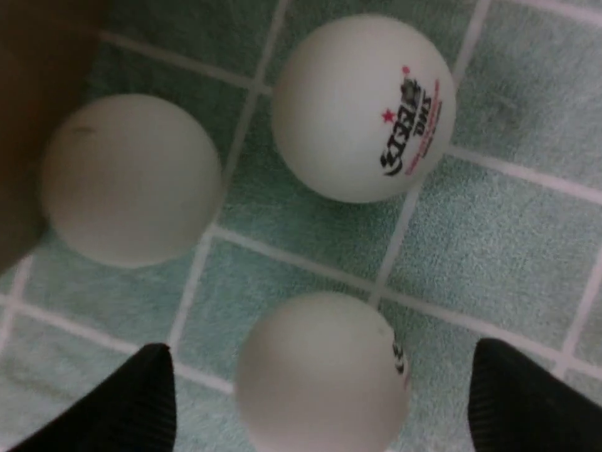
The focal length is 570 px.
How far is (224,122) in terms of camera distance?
152 millimetres

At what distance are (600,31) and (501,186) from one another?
4.3cm

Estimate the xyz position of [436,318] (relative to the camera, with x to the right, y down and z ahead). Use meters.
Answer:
(0.035, 0.024, 0.147)

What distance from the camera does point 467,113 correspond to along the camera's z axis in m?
0.14

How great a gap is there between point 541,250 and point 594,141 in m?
0.03

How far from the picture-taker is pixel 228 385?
0.16m

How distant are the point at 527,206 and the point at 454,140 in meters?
0.02

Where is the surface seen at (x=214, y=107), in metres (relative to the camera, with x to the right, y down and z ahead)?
(-0.023, -0.031, 0.152)

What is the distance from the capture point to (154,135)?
12.3cm

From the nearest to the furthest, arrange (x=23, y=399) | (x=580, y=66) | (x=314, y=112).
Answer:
1. (x=314, y=112)
2. (x=580, y=66)
3. (x=23, y=399)

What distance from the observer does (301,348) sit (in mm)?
118

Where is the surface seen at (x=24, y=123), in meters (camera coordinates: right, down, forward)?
(-0.059, -0.022, 0.123)

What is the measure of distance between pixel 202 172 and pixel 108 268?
0.161 feet

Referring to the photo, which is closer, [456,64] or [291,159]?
[291,159]

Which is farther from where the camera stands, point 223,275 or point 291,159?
point 223,275

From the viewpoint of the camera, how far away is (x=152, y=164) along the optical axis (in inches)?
4.82

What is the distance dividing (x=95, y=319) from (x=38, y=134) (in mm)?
56

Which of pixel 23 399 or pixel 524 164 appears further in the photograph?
pixel 23 399

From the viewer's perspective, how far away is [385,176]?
0.375 feet

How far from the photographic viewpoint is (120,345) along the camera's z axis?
0.16m

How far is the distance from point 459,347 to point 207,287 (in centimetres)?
6.9

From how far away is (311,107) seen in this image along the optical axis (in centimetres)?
11.3

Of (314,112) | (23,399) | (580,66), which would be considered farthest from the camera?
(23,399)
